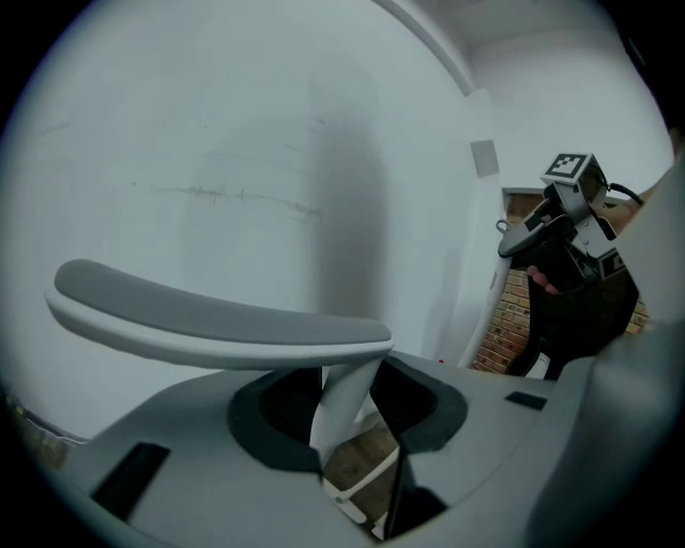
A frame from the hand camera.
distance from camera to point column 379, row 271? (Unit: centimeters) Roughly 44.4 centimeters from the viewpoint.
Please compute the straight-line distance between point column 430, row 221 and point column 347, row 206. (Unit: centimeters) Around 37.0 centimeters.
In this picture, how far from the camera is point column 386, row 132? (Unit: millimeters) 361 millimeters or so.
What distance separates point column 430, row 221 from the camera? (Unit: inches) Roughly 21.3 inches from the viewpoint.
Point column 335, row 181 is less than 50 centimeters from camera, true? yes
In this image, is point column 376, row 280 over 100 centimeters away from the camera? no
